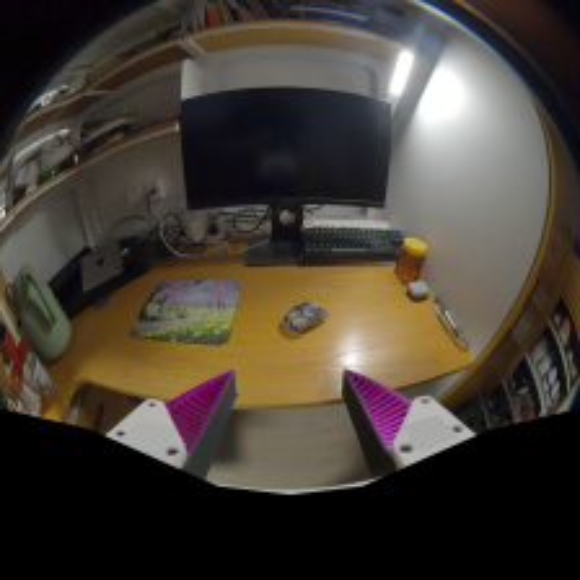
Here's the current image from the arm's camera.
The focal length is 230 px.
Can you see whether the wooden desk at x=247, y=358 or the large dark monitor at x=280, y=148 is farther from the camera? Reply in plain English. Of the wooden desk at x=247, y=358 and the large dark monitor at x=280, y=148, the more remote from the camera is the large dark monitor.
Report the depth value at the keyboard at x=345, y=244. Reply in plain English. The distance between the lens and the keyboard at x=345, y=244 is 0.664 meters.
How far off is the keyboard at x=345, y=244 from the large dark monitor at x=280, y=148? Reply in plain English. The large dark monitor at x=280, y=148 and the keyboard at x=345, y=244 are 0.337 meters apart.
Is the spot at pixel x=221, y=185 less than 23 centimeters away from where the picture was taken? no
